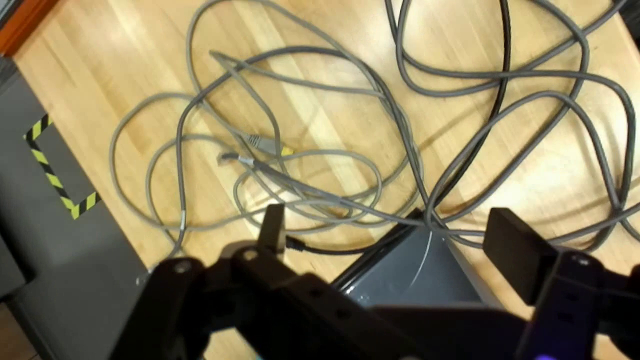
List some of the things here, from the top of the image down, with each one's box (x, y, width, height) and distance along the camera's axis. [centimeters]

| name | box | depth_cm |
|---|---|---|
| black cable | [436, 0, 76, 206] | 36.9 |
| gray cable | [110, 0, 530, 256] | 41.7 |
| black cable | [286, 226, 129, 30] | 43.2 |

